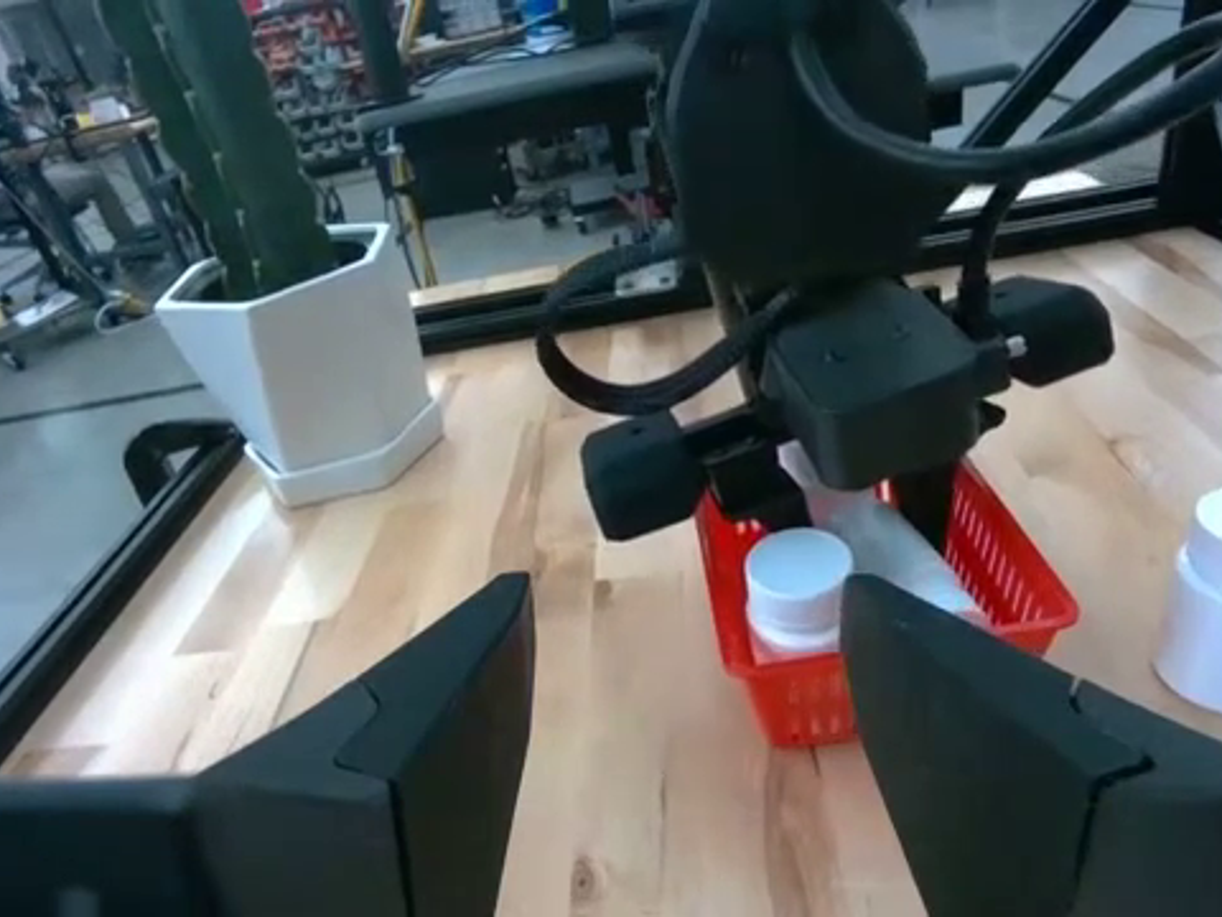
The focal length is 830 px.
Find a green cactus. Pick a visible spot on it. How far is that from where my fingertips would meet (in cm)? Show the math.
Where the fingertips would meet: at (692, 609), depth ≈ 11.0 cm
Green cactus: at (197, 67), depth ≈ 42.7 cm
Ahead = object depth - fingertip depth = 42.7 - 11.0 = 31.7 cm
Right of the fingertips ≈ -22.9 cm
Down from the fingertips ≈ -22.7 cm
Distance = sqrt(ahead^2 + right^2 + down^2) = sqrt(31.7^2 + (-22.9)^2 + (-22.7)^2) = 45.2 cm
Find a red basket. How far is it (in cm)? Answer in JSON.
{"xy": [798, 686], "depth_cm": 27.7}
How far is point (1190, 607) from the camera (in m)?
0.27
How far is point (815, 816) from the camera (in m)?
0.28
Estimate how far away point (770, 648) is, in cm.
28.5
